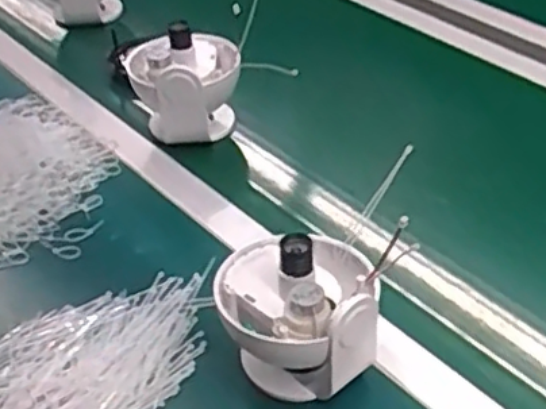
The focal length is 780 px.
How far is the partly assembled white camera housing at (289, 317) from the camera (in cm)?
58.0
